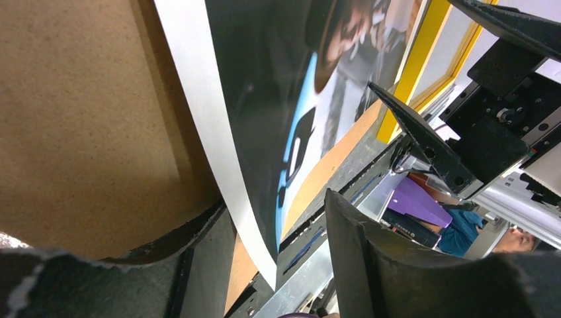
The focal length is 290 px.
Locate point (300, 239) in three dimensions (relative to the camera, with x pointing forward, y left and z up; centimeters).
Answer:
(40.0, -2.0, -11.0)

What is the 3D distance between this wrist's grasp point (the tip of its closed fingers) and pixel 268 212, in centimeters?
5.6

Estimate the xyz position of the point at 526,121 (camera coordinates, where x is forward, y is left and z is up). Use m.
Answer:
(0.233, -0.198, 0.032)

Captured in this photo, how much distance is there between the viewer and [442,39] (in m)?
0.429

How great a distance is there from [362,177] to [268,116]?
386 mm

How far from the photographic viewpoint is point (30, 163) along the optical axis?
0.222ft

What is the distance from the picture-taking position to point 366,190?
0.580 metres

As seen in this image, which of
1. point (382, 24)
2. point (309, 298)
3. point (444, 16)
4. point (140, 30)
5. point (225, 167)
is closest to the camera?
point (140, 30)

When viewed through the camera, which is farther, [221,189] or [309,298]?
[309,298]

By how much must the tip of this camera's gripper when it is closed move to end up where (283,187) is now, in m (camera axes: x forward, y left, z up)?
(0.057, -0.001, -0.001)

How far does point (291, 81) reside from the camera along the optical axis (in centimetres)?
14.2

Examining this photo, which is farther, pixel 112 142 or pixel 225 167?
pixel 225 167

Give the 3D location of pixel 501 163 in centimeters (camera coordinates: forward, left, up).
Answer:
(22.3, -16.9, -0.2)

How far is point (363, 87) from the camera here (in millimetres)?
257

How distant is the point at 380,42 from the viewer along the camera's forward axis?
236 mm

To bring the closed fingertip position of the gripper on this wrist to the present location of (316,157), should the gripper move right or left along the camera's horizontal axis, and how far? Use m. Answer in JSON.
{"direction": "right", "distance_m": 0.029}

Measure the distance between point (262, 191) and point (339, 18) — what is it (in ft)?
0.351

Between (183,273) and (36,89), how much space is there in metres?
0.052

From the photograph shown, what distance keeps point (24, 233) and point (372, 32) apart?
0.218m

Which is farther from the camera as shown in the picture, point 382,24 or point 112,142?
point 382,24

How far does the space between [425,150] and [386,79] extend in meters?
0.103

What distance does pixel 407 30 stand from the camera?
0.285 meters

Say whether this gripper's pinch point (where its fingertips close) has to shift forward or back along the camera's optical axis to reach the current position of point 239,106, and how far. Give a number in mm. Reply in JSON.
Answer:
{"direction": "back", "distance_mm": 36}

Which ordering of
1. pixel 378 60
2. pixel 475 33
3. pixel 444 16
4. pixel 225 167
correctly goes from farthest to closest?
pixel 475 33, pixel 444 16, pixel 378 60, pixel 225 167

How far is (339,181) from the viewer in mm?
403

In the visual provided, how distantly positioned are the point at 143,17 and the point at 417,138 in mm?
241

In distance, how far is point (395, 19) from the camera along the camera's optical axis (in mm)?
237
